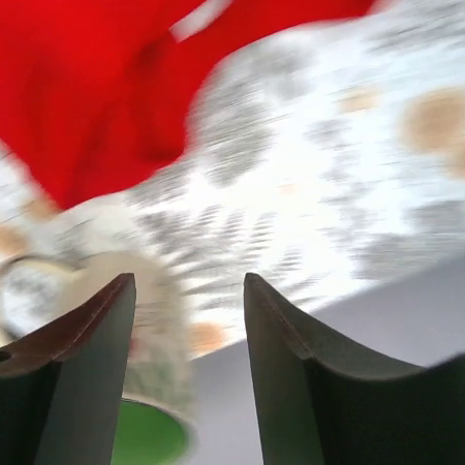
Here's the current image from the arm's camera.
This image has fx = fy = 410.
How far apart are the jaw tips and the red fabric located at (x=66, y=61)? Use millimetres. No need to be exact. Answer in JSON.
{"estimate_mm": 135}
